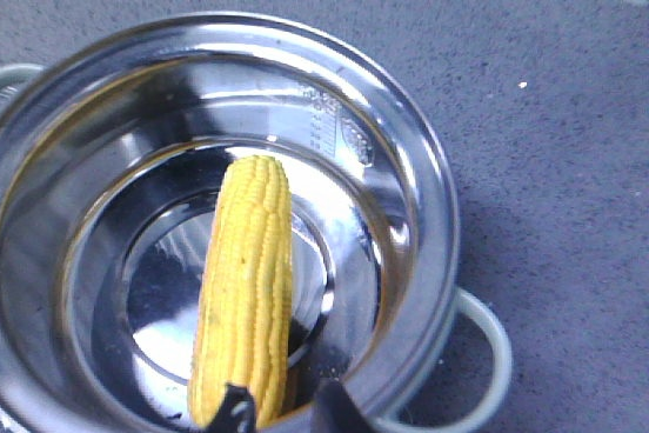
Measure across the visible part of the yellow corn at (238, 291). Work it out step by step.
Physical span ≈ 4.6 cm
Opposite edges: (199, 288), (292, 295)
Apparent span = sqrt((292 - 199)^2 + (295 - 288)^2) = 93 px
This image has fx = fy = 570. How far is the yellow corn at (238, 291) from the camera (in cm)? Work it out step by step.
Depth = focal length * physical span / apparent span = 570 * 4.6 / 93 = 28.2 cm
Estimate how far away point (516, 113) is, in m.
0.433
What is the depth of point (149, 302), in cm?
35.8
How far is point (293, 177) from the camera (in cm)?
35.6
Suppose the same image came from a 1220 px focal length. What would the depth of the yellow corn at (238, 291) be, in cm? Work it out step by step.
Depth = focal length * physical span / apparent span = 1220 * 4.6 / 93 = 60.3 cm
